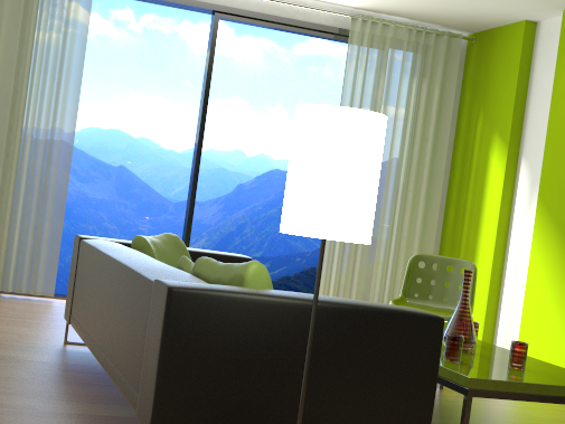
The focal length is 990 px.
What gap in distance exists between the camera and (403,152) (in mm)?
8416

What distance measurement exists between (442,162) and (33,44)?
352cm

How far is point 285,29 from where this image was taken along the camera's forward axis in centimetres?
818

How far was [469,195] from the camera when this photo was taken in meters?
8.31

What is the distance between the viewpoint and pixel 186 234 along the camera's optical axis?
7991 millimetres

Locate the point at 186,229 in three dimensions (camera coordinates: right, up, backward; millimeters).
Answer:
(-778, -145, -7984)

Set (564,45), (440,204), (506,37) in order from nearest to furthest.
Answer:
(564,45) → (506,37) → (440,204)

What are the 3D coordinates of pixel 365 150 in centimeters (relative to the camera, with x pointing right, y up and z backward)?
(25, 18, -296)

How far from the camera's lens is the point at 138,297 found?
3.66 m

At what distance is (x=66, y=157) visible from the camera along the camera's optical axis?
749 cm

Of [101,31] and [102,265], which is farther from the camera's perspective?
[101,31]

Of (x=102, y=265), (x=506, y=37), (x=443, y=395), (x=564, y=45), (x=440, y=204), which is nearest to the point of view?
(x=102, y=265)

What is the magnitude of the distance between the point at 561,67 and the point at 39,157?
154 inches

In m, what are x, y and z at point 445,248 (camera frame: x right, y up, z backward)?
(1.40, -0.32, -8.58)

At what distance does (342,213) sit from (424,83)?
5.68m

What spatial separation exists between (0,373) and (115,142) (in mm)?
9622

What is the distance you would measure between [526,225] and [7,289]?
3962mm

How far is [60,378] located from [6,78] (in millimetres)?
3428

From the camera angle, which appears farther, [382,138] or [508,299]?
[508,299]

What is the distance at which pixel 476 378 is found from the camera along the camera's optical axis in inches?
159

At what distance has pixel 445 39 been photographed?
8.45m

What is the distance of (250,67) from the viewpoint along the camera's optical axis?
14.3 meters

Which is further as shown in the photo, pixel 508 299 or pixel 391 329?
pixel 508 299
